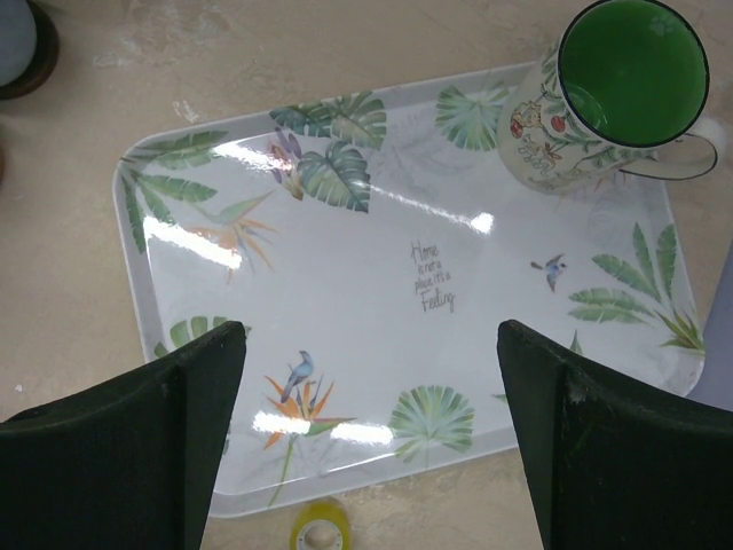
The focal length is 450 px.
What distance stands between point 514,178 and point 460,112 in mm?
73

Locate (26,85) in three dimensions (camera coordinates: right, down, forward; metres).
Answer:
(-0.280, -0.158, 0.359)

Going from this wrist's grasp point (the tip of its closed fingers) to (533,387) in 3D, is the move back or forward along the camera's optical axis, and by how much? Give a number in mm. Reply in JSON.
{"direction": "back", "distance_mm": 32}

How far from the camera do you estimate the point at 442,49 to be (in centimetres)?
39.3

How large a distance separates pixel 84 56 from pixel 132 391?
40.3 centimetres

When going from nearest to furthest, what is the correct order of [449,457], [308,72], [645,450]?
[645,450] → [449,457] → [308,72]

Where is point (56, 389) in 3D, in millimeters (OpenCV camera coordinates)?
(-255, 87, 357)

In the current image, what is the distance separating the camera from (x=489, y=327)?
37.5 centimetres

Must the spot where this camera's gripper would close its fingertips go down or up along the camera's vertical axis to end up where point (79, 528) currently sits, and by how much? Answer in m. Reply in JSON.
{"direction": "down", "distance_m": 0.023}

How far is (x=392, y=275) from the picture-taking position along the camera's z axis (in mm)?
372

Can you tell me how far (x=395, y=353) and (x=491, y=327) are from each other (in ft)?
0.274

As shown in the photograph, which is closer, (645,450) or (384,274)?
(645,450)

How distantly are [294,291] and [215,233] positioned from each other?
8.0cm

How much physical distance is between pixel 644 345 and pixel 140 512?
0.411 metres

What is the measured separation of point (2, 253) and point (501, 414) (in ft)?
1.401

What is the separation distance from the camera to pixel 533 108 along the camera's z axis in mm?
311

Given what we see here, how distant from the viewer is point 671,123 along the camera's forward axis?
0.973 feet

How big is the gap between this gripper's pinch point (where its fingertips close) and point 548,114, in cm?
22.6

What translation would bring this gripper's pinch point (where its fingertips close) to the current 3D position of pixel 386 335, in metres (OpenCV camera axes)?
(0.011, 0.028, 0.219)

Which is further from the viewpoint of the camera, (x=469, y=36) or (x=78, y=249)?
(x=469, y=36)

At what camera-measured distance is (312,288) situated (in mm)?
367

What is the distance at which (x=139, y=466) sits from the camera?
3.28 inches

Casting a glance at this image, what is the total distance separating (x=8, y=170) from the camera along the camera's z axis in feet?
1.189

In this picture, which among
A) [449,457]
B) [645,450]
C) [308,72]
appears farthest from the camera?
[308,72]

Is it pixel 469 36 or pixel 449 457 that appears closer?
pixel 449 457

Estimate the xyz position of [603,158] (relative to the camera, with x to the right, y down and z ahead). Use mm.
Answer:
(152, -81, 297)

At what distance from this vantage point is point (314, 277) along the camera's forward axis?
1.207 feet
